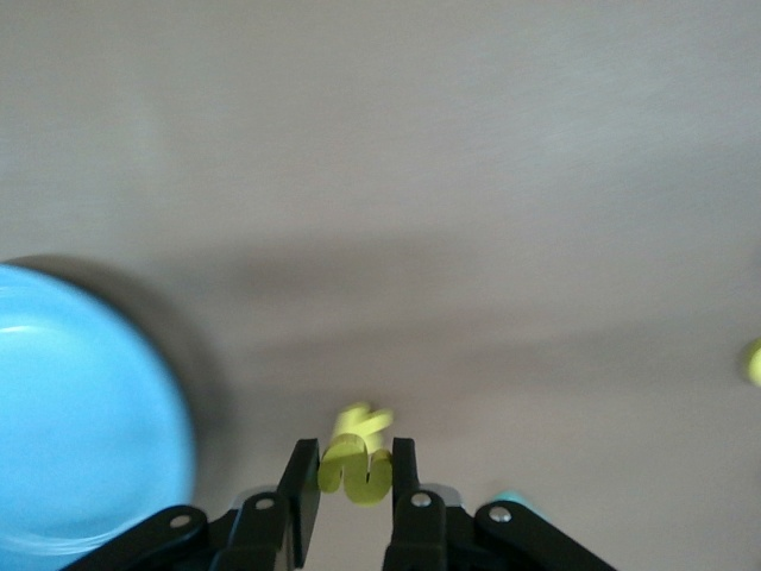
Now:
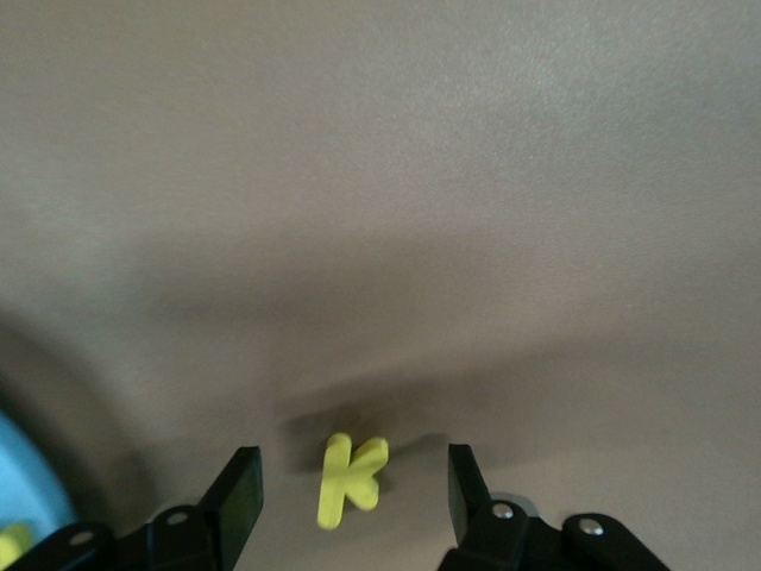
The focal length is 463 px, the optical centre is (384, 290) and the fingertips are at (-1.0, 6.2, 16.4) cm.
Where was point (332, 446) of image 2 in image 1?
[354, 410]
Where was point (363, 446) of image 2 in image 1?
[376, 408]
